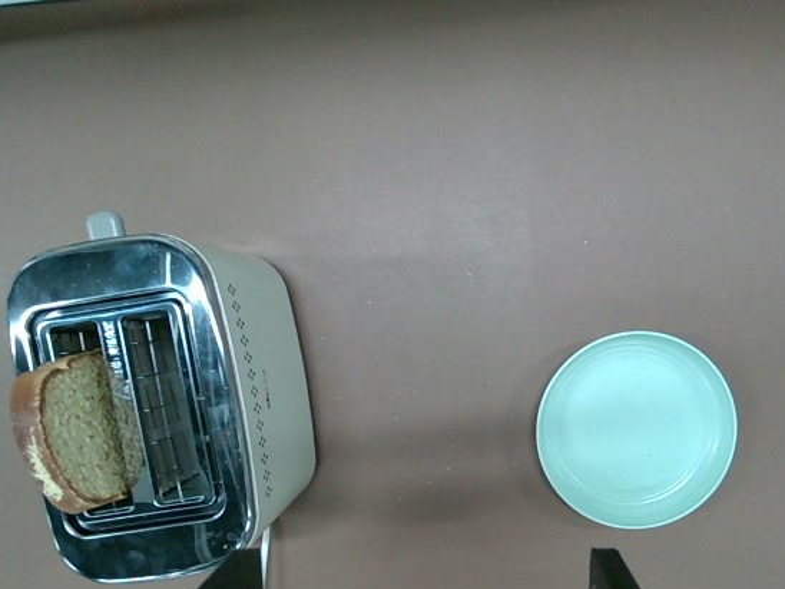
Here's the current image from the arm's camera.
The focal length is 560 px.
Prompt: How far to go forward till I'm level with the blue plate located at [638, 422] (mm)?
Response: Around 397 millimetres to go.

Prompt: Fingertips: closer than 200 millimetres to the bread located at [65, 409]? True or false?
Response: False.

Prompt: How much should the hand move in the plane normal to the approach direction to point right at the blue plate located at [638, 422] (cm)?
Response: Shift 18.8 centimetres to the right and 4.6 centimetres down.

